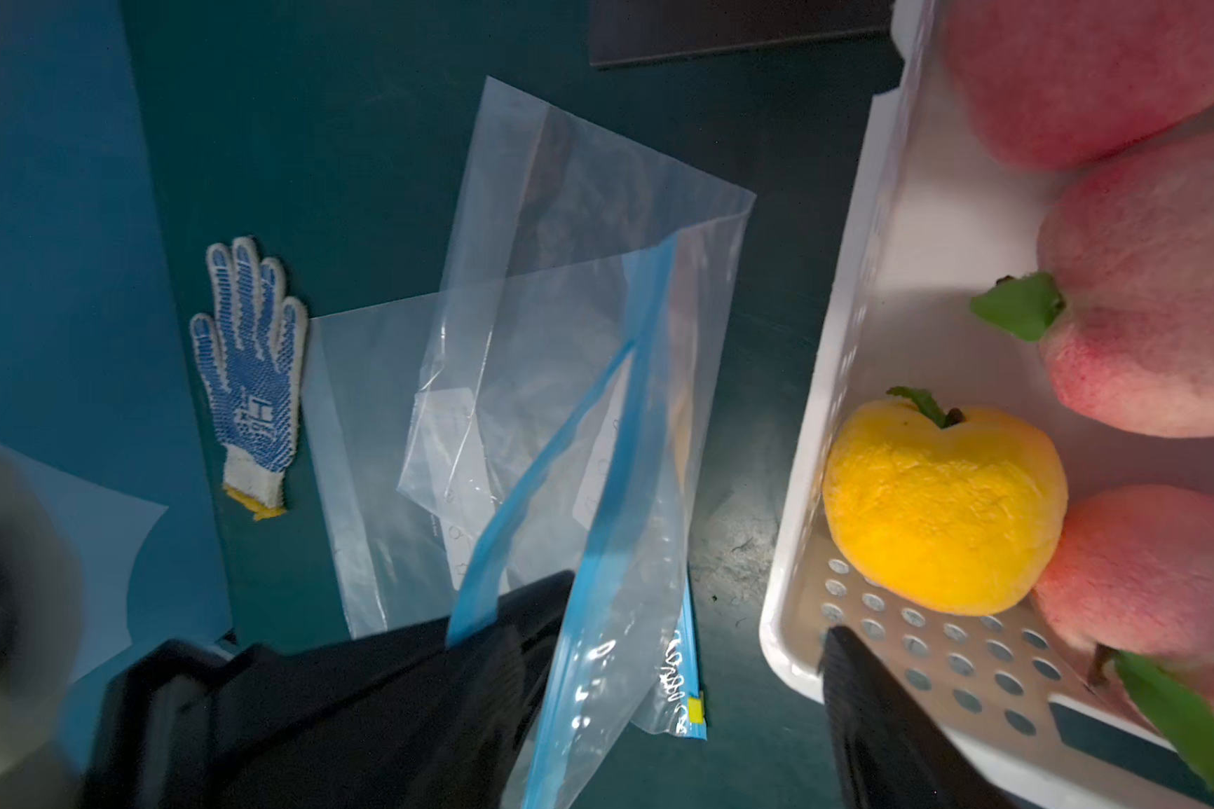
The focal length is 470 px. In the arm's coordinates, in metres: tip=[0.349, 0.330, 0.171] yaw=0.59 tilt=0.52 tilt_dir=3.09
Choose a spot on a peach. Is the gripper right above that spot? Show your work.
Peach: pixel (1188, 579)
Spot straight below the gripper: (794, 459)
Gap right in the image: about 0.118 m
Gap up in the image: about -0.003 m
Image right, in the arm's axes = (cos(yaw), sin(yaw)) = (cos(0.59), sin(0.59)) = (0.831, 0.556)
Image up, in the arm's axes = (-sin(yaw), cos(yaw)) = (-0.556, 0.831)
Move = gap right * image right + gap up * image up = 0.118 * (0.831, 0.556) + (-0.003) * (-0.556, 0.831) = (0.100, 0.063) m
Goal = tip + move = (0.349, 0.330) + (0.100, 0.063) = (0.449, 0.393) m
Distance to move = sqrt(0.100^2 + 0.063^2) = 0.118 m
Lined up (within 0.02 m)? 0.118 >= 0.02, so no
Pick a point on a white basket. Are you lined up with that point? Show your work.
White basket: pixel (926, 170)
Spot straight below the gripper: (794, 459)
Gap right in the image: about 0.046 m
Gap up in the image: about 0.119 m
Image right, in the arm's axes = (cos(yaw), sin(yaw)) = (cos(0.59), sin(0.59)) = (0.831, 0.556)
Image up, in the arm's axes = (-sin(yaw), cos(yaw)) = (-0.556, 0.831)
Move = gap right * image right + gap up * image up = 0.046 * (0.831, 0.556) + 0.119 * (-0.556, 0.831) = (-0.028, 0.124) m
Goal = tip + move = (0.349, 0.330) + (-0.028, 0.124) = (0.321, 0.454) m
Distance to move = sqrt((-0.028)^2 + 0.124^2) = 0.127 m
Lined up (within 0.02 m)? 0.127 >= 0.02, so no
